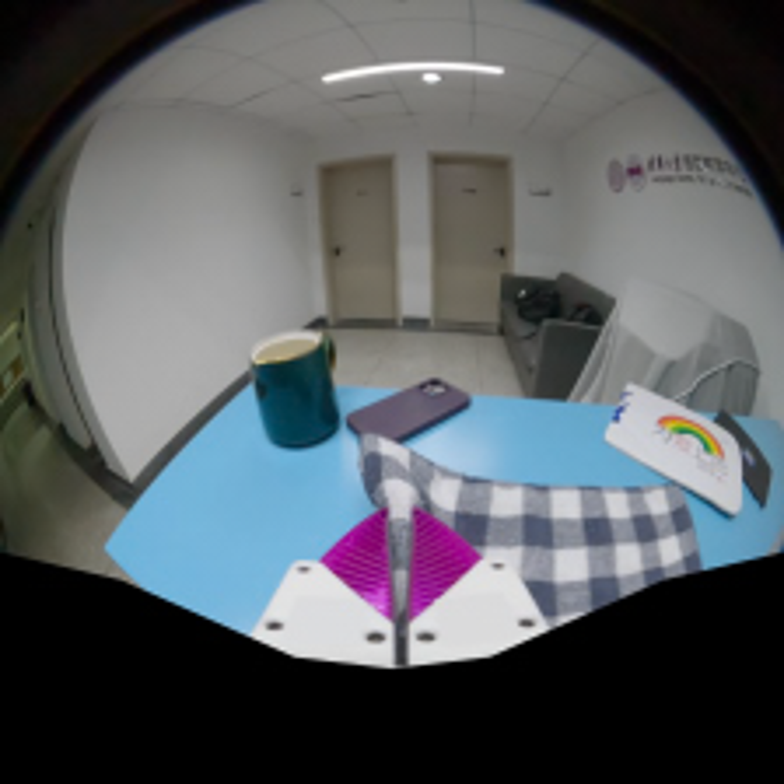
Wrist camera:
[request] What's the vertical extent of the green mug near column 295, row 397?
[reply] About 119 millimetres
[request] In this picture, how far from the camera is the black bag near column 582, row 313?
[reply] About 1828 millimetres
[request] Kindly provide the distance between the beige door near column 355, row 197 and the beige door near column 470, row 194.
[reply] About 1400 millimetres
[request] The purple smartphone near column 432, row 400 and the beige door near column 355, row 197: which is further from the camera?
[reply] The beige door
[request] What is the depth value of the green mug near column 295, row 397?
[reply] About 331 millimetres
